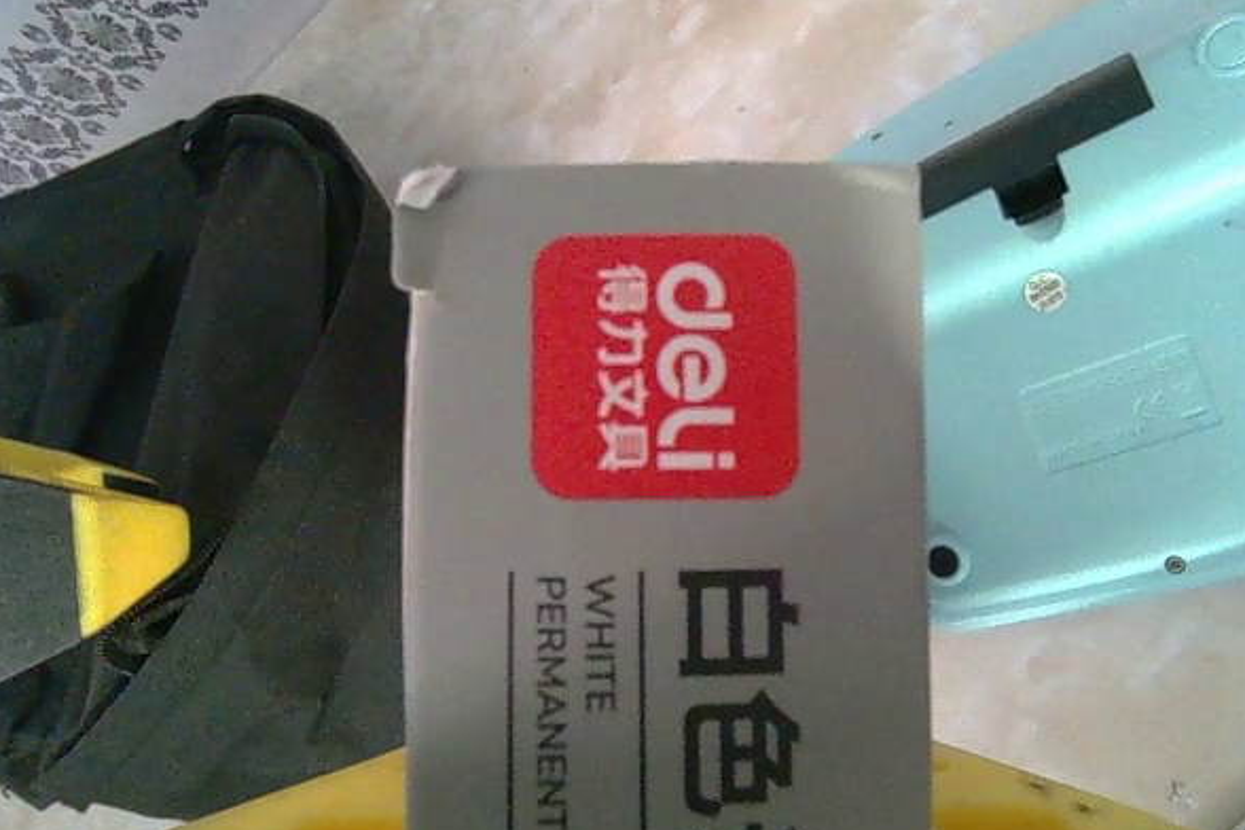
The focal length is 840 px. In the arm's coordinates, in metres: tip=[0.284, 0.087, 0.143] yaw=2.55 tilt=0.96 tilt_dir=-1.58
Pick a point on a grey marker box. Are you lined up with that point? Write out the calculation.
Grey marker box: at (663, 458)
Spot straight below the gripper: (1023, 727)
Error right in the image ≈ 0.030 m, after correcting for the viewing angle (in raw pixels, the point is left of the landing spot)
Error up in the image ≈ 0.020 m
Image right, in the arm's axes = (cos(yaw), sin(yaw)) = (cos(2.55), sin(2.55)) = (-0.830, 0.558)
Image up, in the arm's axes = (-sin(yaw), cos(yaw)) = (-0.558, -0.830)
Move = error right × image right + error up × image up = 0.030 × (-0.830, 0.558) + 0.020 × (-0.558, -0.830) = (-0.036, 0.000) m
Target = tip + move = (0.284, 0.087) + (-0.036, 0.000) = (0.248, 0.087) m
Distance to move = √((-0.036)² + 0.000²) = 0.036 m
Lined up (within 0.02 m)? 0.036 ≥ 0.02, so no
